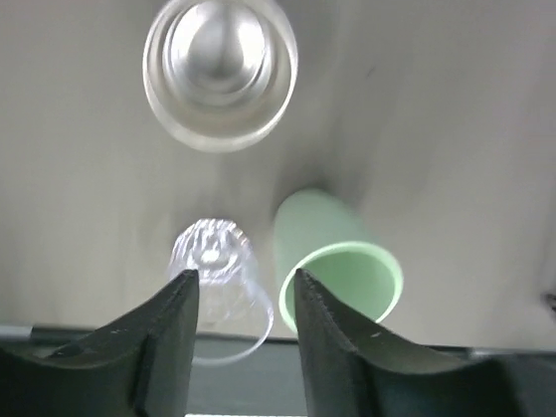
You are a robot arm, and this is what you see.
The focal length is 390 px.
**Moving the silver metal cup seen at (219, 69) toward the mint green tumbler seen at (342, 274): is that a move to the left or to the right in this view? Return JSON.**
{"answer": "right"}

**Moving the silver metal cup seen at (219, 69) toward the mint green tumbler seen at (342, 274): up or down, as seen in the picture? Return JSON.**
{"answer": "down"}

